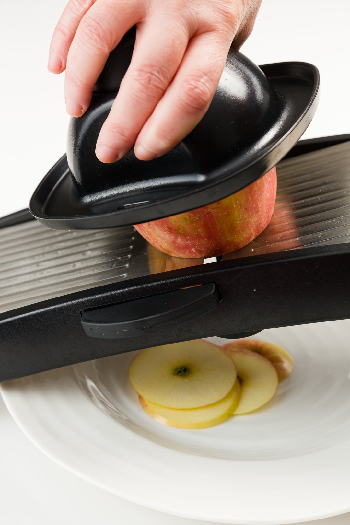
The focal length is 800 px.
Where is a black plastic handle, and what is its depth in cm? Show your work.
Position in the image: (150, 312)
Opposite edges: (83, 328), (219, 297)
Apparent span = √((219 − 83)² + (328 − 297)²) = 139 px
Actual span ≈ 7.5 cm
Distance from the camera = focal length × actual span / apparent span = 800 × 7.5 / 139 = 43.2 cm
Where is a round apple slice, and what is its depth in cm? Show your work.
Position in the image: (183, 374)
Opposite edges: (129, 375), (235, 373)
Apparent span = √((235 − 129)² + (375 − 373)²) = 106 px
Actual span ≈ 6.7 cm
Distance from the camera = focal length × actual span / apparent span = 800 × 6.7 / 106 = 50.6 cm
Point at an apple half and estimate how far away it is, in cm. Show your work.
Position in the image: (216, 223)
Opposite edges: (153, 245), (275, 199)
Apparent span = √((275 − 153)² + (245 − 199)²) = 130 px
Actual span ≈ 7.4 cm
Distance from the camera = focal length × actual span / apparent span = 800 × 7.4 / 130 = 45.5 cm
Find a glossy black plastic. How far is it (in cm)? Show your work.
Position in the image: (193, 164)
Opposite edges: (31, 210), (317, 92)
Apparent span = √((317 − 31)² + (210 − 92)²) = 309 px
Actual span ≈ 16.0 cm
Distance from the camera = focal length × actual span / apparent span = 800 × 16.0 / 309 = 41.4 cm
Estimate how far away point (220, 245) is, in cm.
45.7
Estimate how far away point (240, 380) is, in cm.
50.6
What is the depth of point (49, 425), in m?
0.46
